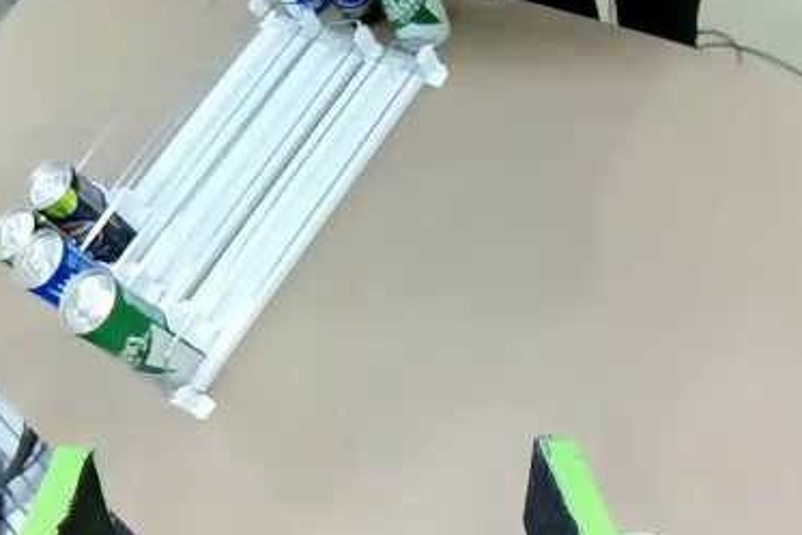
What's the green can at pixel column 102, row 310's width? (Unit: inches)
1.9 inches
